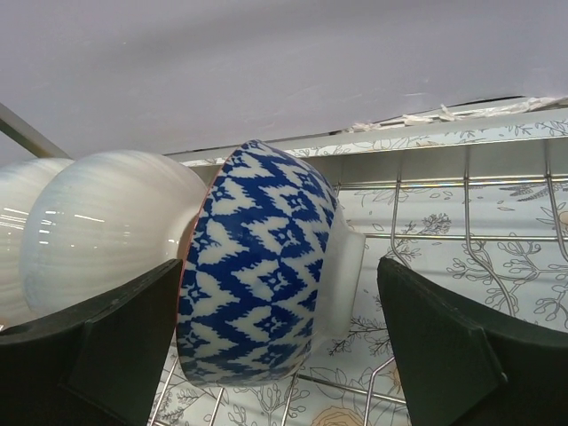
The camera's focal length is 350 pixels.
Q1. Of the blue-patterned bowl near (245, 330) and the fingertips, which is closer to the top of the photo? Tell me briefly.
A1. The fingertips are closer to the top edge than the blue-patterned bowl near (245, 330).

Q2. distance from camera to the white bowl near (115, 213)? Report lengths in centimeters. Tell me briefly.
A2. The camera is 15.6 cm from the white bowl near (115, 213).

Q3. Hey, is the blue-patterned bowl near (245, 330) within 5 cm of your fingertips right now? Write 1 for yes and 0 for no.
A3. 1

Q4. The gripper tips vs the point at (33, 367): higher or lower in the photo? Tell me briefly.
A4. In the photo, the gripper tips appear higher than the point at (33, 367).

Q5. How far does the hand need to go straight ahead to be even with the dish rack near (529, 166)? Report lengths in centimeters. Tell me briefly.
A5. Around 5.4 cm forward.

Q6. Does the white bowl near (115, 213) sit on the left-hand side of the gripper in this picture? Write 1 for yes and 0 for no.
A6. 1

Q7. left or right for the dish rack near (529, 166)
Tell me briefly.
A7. Right!

